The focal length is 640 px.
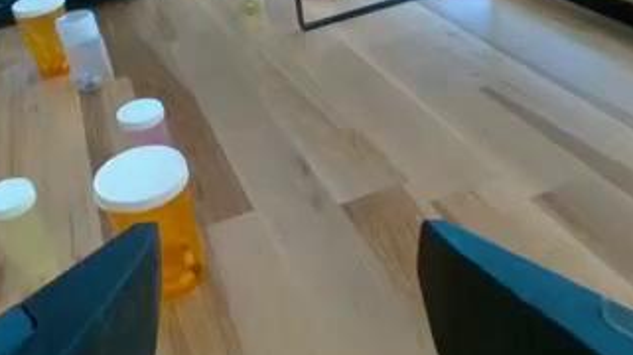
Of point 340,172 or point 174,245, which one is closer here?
point 174,245

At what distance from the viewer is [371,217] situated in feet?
1.165

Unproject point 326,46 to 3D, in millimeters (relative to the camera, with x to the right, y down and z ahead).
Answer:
(7, -110, 531)

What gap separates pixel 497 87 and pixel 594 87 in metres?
0.059

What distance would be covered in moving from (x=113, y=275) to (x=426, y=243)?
0.164ft

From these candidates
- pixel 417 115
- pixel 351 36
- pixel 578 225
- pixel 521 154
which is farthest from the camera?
pixel 351 36

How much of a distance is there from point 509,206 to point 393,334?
0.349 ft

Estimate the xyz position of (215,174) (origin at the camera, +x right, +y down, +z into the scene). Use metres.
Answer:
(-0.065, -0.002, 0.400)

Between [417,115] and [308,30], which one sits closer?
[417,115]

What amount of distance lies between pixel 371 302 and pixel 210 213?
0.113 m

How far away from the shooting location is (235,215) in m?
0.365

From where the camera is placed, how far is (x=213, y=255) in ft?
1.117

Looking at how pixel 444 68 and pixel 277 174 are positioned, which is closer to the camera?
pixel 277 174

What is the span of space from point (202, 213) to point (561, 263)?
7.41 inches

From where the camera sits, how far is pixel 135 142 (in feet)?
1.150

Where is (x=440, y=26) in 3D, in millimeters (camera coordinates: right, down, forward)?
(100, -125, 537)

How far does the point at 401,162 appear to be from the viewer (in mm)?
392

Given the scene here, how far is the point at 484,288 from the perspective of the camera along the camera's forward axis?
0.087 m

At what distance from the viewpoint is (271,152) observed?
0.413 meters

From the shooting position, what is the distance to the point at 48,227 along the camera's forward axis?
372 mm

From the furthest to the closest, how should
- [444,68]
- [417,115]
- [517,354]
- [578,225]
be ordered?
[444,68], [417,115], [578,225], [517,354]

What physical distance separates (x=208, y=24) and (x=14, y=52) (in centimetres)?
19.9

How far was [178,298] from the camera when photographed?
0.318 metres
